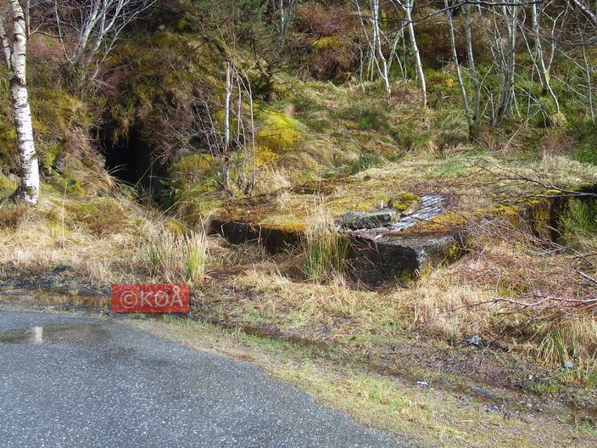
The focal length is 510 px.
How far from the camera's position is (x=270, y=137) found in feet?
35.9

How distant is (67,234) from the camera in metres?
7.22

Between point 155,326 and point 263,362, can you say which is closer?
point 263,362

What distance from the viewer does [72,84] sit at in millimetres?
10453

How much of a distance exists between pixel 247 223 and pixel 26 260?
8.78 ft

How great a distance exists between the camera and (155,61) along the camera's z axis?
1162 centimetres

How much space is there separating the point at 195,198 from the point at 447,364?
6125 mm

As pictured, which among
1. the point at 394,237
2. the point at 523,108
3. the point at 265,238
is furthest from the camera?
the point at 523,108

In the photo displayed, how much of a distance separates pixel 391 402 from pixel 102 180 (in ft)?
27.0

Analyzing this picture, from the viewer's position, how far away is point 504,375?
3.47 meters

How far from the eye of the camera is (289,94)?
13.6m

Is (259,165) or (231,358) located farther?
(259,165)

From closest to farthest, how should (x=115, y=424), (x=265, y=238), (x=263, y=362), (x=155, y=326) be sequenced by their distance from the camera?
(x=115, y=424), (x=263, y=362), (x=155, y=326), (x=265, y=238)

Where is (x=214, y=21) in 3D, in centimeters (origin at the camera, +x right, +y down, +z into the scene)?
(-188, -456, 1159)

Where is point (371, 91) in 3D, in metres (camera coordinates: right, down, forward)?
(2.15, -3.94, 15.26)

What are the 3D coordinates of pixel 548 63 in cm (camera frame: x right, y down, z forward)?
(723, -465, 1488)

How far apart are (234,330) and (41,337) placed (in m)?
1.49

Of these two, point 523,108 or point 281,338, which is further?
point 523,108

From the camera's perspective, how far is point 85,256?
642 cm

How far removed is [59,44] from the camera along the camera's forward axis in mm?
11188

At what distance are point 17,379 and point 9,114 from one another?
7.75m

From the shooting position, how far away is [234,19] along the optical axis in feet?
39.2

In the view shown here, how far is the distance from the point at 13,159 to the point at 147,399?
7606 mm
